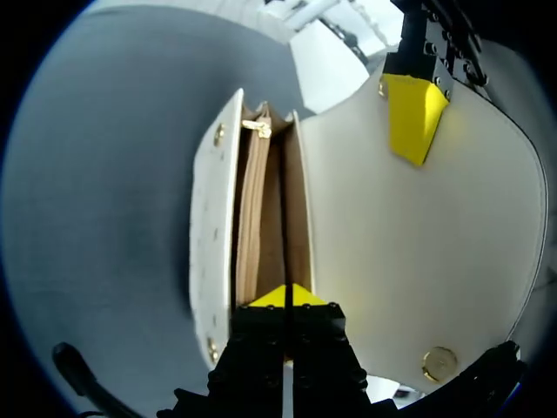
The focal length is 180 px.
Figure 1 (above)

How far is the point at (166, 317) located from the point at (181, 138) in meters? About 0.227 m.
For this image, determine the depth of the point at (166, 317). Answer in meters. About 0.158 m.
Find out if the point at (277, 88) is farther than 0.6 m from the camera Nope.
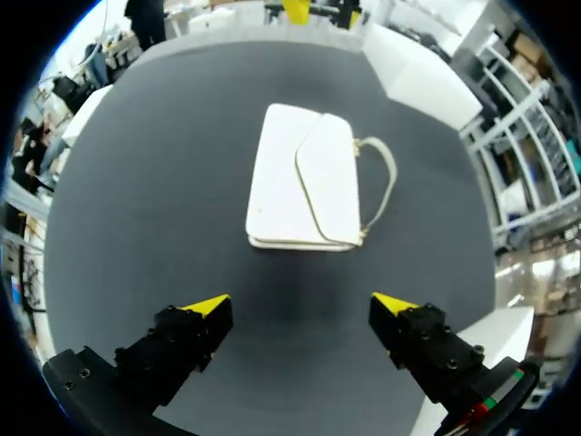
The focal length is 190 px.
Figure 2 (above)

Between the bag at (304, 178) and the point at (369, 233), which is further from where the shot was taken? The point at (369, 233).
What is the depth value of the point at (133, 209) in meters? About 0.229 m.
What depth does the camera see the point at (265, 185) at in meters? About 0.210 m.
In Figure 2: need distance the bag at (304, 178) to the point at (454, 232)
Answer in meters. About 0.341 m.
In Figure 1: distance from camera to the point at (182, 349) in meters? About 0.158 m.
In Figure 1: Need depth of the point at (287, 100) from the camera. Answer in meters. About 0.366 m.
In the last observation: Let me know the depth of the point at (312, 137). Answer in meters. About 0.234 m.
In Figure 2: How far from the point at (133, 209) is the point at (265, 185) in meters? About 0.236 m.
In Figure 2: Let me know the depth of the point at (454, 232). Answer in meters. About 0.312 m.
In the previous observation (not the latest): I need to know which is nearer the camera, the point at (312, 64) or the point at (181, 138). The point at (181, 138).
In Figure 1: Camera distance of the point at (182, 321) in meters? About 0.170 m.
